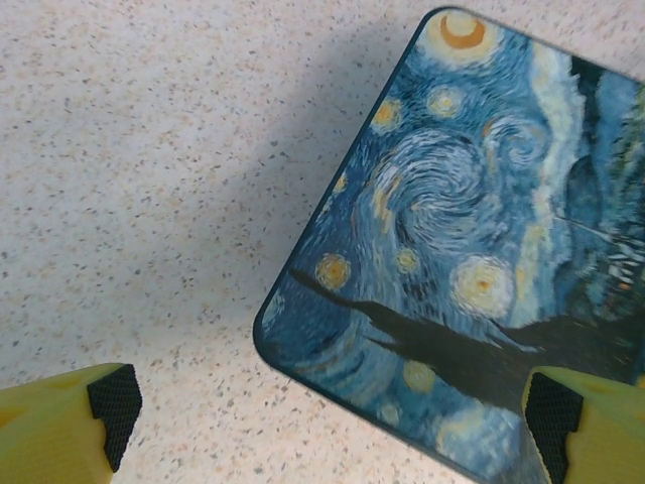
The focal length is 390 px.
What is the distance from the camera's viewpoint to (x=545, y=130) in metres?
0.16

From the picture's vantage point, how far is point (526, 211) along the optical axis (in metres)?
0.15

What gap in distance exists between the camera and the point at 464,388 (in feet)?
0.44

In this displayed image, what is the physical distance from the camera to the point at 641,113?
16.0 cm

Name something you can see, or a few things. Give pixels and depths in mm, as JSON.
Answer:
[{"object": "tin", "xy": [454, 252], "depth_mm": 146}]

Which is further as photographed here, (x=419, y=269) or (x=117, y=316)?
(x=117, y=316)

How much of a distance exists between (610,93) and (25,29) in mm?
350

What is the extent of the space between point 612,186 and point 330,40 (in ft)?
0.62

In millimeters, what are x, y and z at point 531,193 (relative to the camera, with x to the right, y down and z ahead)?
(81, -19, 152)

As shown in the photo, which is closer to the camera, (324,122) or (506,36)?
(506,36)

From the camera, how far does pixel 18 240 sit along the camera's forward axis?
8.96 inches

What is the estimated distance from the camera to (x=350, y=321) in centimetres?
14.0

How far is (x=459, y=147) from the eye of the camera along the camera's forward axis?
15.6 cm

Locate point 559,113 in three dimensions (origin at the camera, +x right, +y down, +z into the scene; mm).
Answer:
(98, -53, 160)

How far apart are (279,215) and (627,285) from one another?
166 mm

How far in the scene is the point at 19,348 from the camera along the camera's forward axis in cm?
21.2

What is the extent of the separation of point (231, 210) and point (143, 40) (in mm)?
139

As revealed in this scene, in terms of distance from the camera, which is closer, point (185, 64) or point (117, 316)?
point (117, 316)
